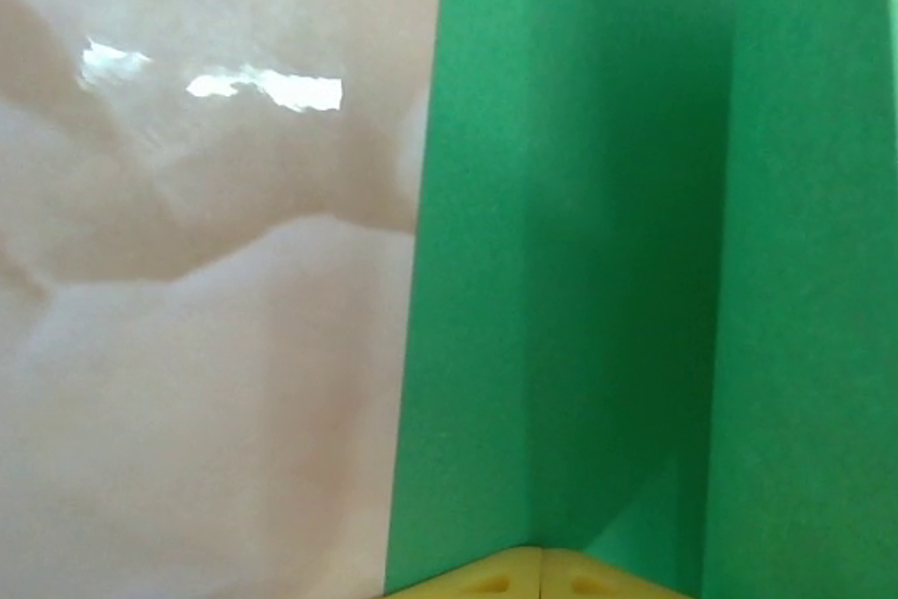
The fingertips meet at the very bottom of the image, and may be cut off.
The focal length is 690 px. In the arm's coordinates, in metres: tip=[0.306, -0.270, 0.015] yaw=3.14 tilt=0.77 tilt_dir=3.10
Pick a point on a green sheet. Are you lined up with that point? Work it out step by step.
Green sheet: pixel (559, 398)
Spot straight below the gripper: (530, 573)
Error right in the image ≈ 0.002 m
Error up in the image ≈ 0.029 m
Image right, in the arm's axes = (cos(yaw), sin(yaw)) = (cos(3.14), sin(3.14)) = (-1.000, 0.002)
Image up, in the arm's axes = (-sin(yaw), cos(yaw)) = (-0.002, -1.000)
Move = error right * image right + error up * image up = 0.002 * (-1.000, 0.002) + 0.029 * (-0.002, -1.000) = (-0.002, -0.029) m
Goal = tip + move = (0.306, -0.270) + (-0.002, -0.029) = (0.304, -0.299) m
Distance to move = sqrt((-0.002)^2 + (-0.029)^2) = 0.029 m
Lined up (within 0.02 m)? 0.029 >= 0.02, so no
